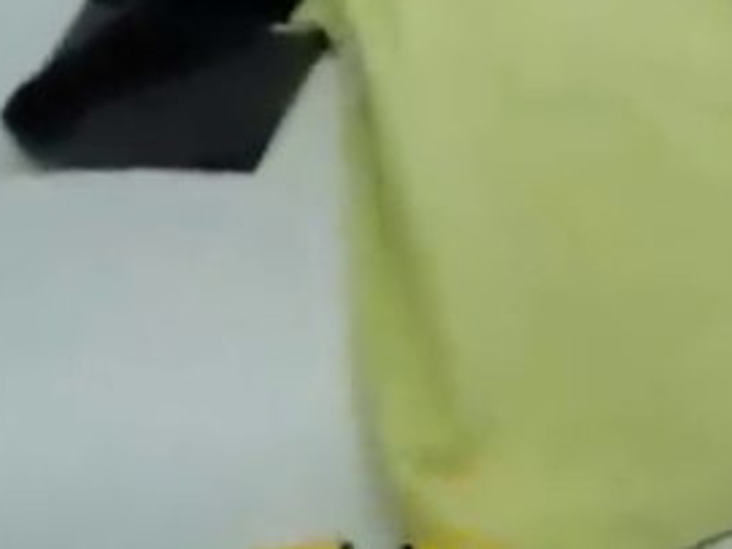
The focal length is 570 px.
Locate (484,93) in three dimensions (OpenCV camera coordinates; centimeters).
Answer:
(4.6, -7.2, 21.6)

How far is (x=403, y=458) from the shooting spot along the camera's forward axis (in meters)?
0.137

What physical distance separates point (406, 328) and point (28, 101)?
17.6 centimetres

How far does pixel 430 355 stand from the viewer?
15.4cm

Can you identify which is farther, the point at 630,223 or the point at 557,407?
the point at 630,223

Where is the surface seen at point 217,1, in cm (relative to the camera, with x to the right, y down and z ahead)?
(-6.8, -12.6, 23.8)

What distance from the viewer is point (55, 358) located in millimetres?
154

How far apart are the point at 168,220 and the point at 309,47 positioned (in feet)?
0.331

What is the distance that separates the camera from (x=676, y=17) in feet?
0.873

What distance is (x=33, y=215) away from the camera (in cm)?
18.7

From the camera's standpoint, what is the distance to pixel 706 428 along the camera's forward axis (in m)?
0.139

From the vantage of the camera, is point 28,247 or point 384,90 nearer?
point 28,247

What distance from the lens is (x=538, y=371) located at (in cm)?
15.0

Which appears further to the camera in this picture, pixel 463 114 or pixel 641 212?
pixel 463 114

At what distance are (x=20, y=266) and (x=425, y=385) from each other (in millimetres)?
141

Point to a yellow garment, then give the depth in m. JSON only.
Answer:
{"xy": [619, 231], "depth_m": 0.178}

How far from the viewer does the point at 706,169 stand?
0.647 feet

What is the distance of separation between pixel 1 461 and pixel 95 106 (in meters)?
0.142
